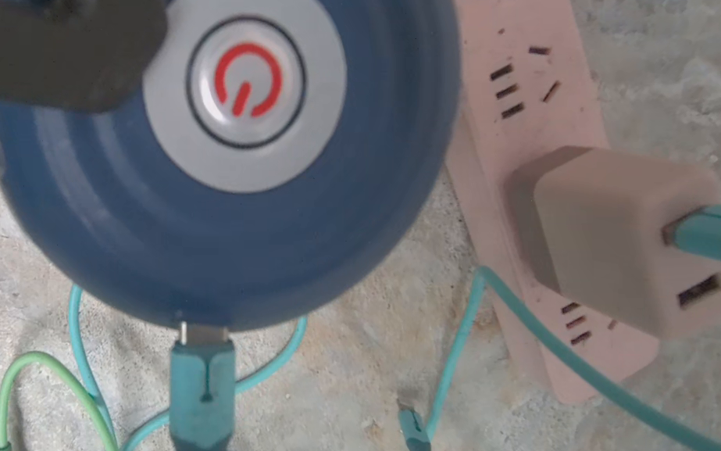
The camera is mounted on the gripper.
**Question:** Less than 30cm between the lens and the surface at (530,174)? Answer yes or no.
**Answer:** yes

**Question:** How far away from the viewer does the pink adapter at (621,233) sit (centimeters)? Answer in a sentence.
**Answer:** The pink adapter at (621,233) is at a depth of 16.4cm.

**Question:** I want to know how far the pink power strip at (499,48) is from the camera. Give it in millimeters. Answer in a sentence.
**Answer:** The estimated depth of the pink power strip at (499,48) from the camera is 190mm.

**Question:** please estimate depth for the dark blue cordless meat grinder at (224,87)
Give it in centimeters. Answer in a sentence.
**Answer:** In camera coordinates, the dark blue cordless meat grinder at (224,87) has a depth of 6.9cm.

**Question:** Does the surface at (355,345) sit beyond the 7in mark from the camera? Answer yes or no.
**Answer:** yes

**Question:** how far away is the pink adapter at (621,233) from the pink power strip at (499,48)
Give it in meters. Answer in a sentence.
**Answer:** The Euclidean distance from the pink power strip at (499,48) to the pink adapter at (621,233) measures 0.064m.

